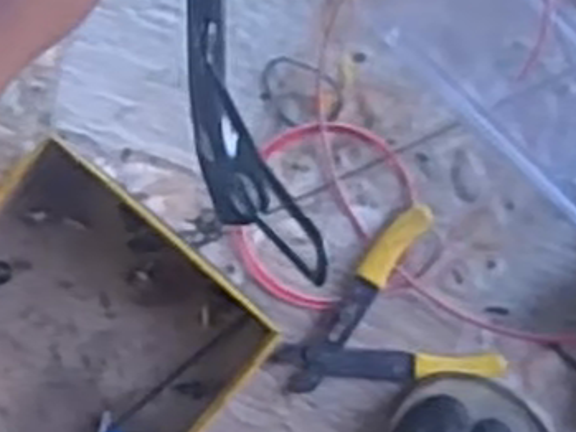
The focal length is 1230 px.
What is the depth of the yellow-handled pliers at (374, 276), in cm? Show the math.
Edge pixels: (269, 358), (504, 358)
Real size across the view ≈ 13.4 cm
Apparent size = 504 − 269 = 235 px
Depth = focal length × real size / apparent size = 1230 × 13.4 / 235 = 70.1 cm
